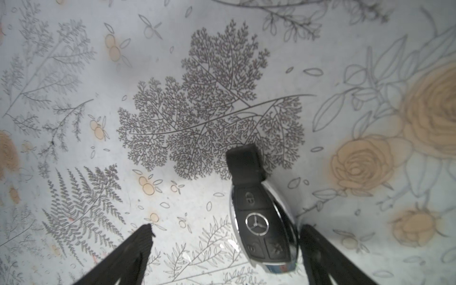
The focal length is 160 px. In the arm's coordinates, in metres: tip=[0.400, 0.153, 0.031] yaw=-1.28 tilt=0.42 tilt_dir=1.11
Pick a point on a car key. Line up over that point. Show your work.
Car key: at (260, 213)
Where the gripper would land: (228, 228)
Gap right in the picture: about 0.019 m
Gap up in the picture: about 0.015 m
Picture right, in the arm's axes = (cos(yaw), sin(yaw)) = (cos(-1.28), sin(-1.28)) = (0.287, -0.958)
Picture up, in the arm's axes = (-sin(yaw), cos(yaw)) = (0.958, 0.287)
Move = gap right * picture right + gap up * picture up = 0.019 * (0.287, -0.958) + 0.015 * (0.958, 0.287) = (0.020, -0.014) m
New position = tip + move = (0.400, 0.153) + (0.020, -0.014) = (0.420, 0.139) m
Distance to move = sqrt(0.020^2 + (-0.014)^2) = 0.024 m
Lined up already (within 0.02 m)? 0.024 >= 0.02, so no
